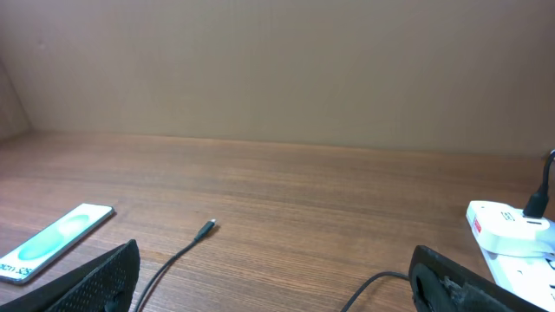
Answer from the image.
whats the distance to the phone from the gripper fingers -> 16.2 inches
